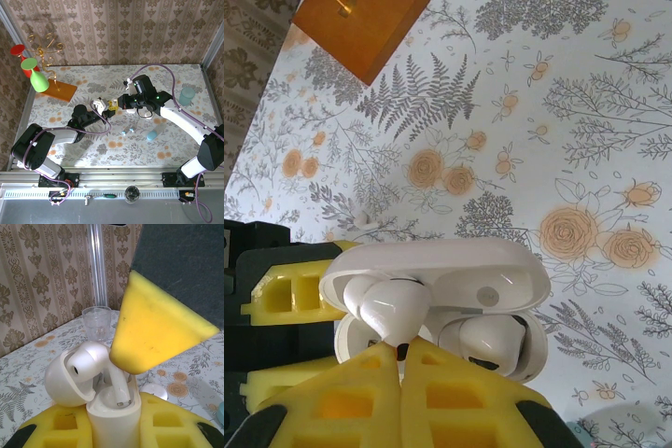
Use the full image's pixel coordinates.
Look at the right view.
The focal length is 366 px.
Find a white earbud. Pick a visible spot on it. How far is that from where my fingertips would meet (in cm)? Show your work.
Where the fingertips would meet: pixel (400, 362), depth ≈ 9.3 cm
White earbud: pixel (388, 312), depth ≈ 8.8 cm
Ahead = object depth − fingertip depth = 8.8 − 9.3 = -0.5 cm
Right of the fingertips ≈ -0.3 cm
Down from the fingertips ≈ -1.4 cm
Straight-line distance = √(ahead² + right² + down²) = √((-0.5)² + (-0.3)² + (-1.4)²) = 1.5 cm
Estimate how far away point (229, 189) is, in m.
0.58
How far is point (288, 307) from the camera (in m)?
0.13
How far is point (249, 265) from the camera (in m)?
0.13
